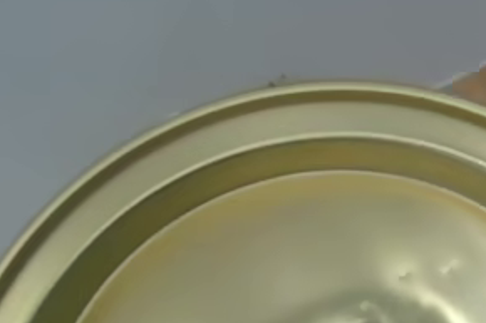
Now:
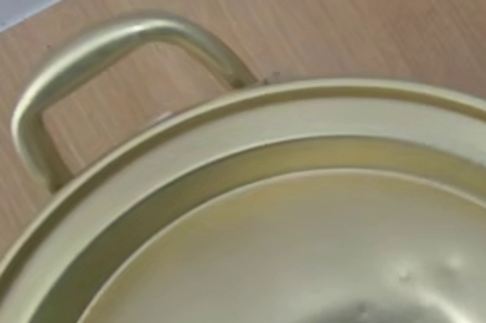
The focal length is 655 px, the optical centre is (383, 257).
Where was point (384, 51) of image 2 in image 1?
hidden
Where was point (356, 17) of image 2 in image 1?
hidden
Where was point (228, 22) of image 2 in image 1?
hidden
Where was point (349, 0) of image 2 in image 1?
hidden
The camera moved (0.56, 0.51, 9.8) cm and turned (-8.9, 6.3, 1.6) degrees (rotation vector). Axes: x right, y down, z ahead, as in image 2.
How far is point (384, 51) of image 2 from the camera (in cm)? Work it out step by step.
Same point in image 1: hidden, so can't triangulate
Depth: about 22.8 cm
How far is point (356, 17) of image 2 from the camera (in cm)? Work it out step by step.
Same point in image 1: hidden, so can't triangulate
Depth: about 23.1 cm
